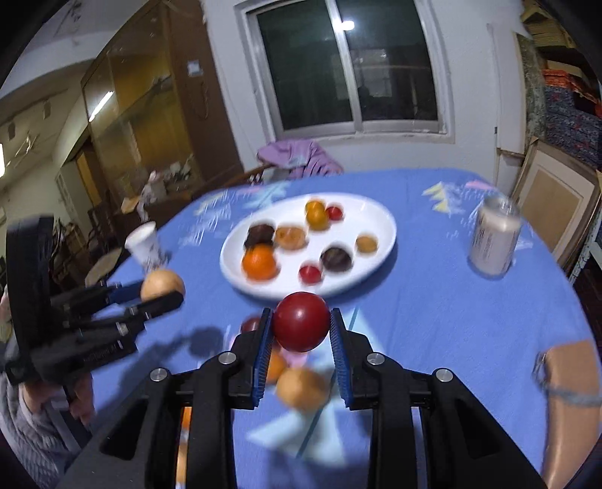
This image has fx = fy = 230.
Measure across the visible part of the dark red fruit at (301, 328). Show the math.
Actual span ≈ 3.2 cm
Opposite edges: (301, 292), (301, 353)
Span in the image = 353 - 292 = 61 px
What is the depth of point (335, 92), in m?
1.175
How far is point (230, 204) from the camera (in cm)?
59.1
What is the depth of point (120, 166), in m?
1.340
